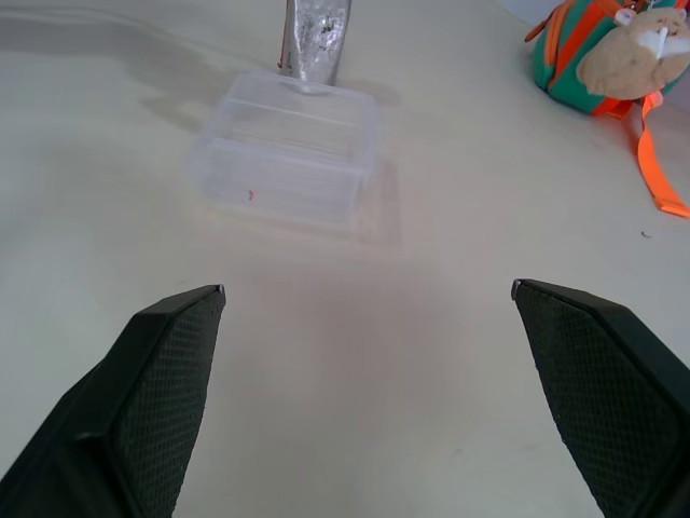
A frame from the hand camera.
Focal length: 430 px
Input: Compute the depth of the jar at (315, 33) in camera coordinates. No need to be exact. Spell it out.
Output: Thirty-five centimetres
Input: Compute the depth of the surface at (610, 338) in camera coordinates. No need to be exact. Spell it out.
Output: Seven centimetres
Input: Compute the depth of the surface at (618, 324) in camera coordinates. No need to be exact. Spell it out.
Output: Seven centimetres
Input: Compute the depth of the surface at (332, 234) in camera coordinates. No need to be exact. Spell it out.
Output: Twenty-seven centimetres
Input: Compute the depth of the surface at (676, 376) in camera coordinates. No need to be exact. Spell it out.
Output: Six centimetres
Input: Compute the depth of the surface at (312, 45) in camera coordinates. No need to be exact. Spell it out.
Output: Thirty-six centimetres
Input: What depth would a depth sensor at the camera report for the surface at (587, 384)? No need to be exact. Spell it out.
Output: Seven centimetres
